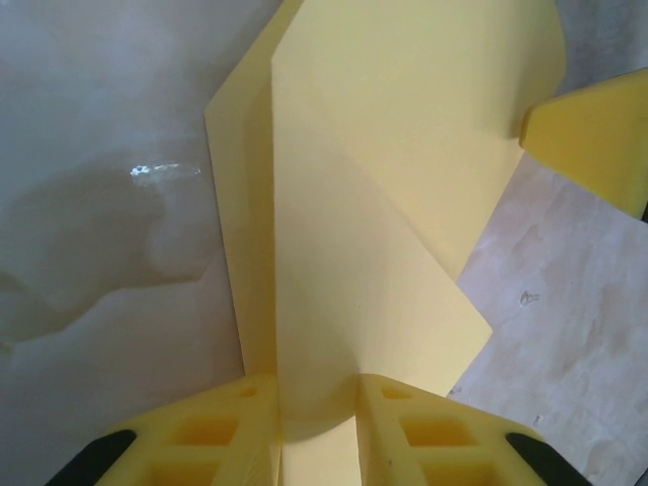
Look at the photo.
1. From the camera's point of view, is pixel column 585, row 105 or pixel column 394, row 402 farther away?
My answer is pixel column 585, row 105.
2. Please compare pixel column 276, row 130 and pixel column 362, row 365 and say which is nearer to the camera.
Pixel column 276, row 130, I think.
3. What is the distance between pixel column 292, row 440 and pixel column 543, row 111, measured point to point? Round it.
It comes to 11 cm.
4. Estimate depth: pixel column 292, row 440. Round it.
Looks like 10 cm.
